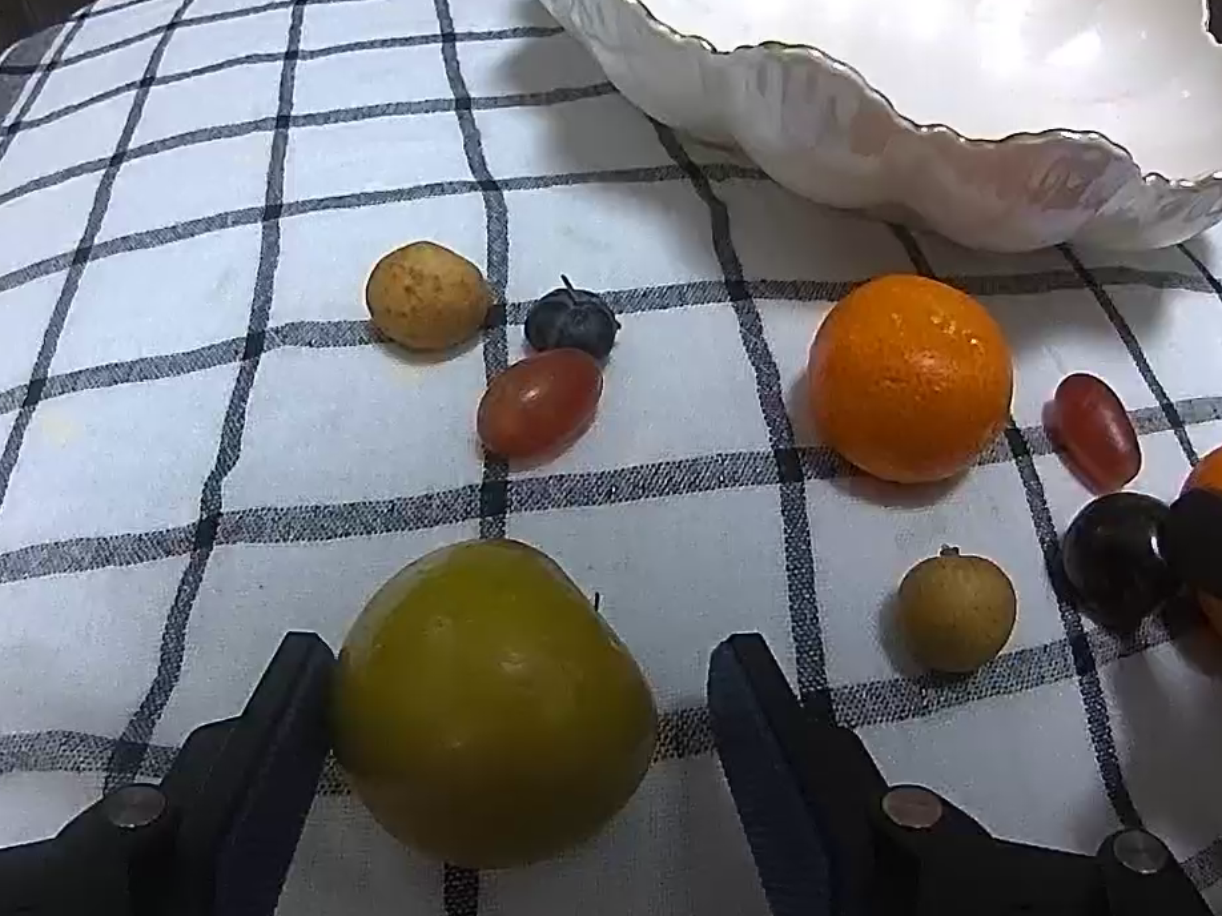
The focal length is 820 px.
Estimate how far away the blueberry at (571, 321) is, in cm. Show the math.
True size ≈ 2.1 cm
Opposite edges: (525, 312), (618, 331)
Apparent size = √((618 - 525)² + (331 - 312)²) = 95 px
Distance = focal length × true size / apparent size = 820 × 2.1 / 95 = 18.1 cm
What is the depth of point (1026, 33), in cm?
27.5
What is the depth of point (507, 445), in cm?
16.4
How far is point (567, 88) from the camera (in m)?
0.261
